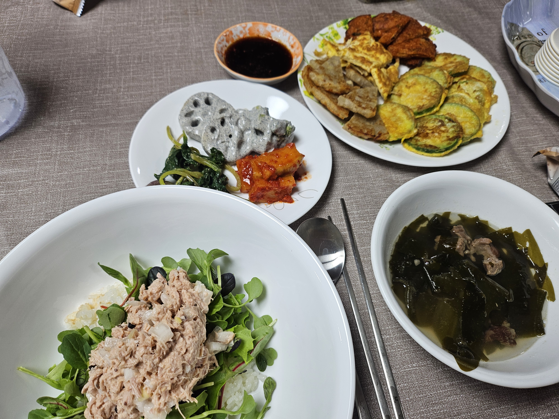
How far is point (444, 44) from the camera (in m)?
0.396
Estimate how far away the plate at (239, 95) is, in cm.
33.9
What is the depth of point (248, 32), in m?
0.380
